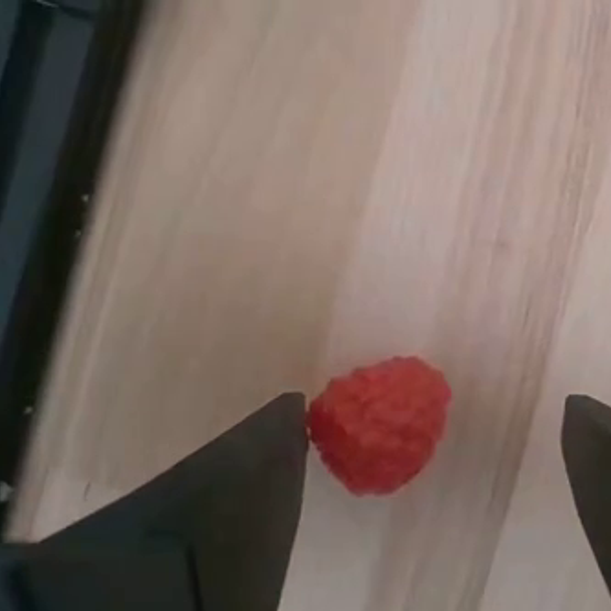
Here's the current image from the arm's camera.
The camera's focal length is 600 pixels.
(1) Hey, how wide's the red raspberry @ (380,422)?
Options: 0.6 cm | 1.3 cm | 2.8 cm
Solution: 2.8 cm
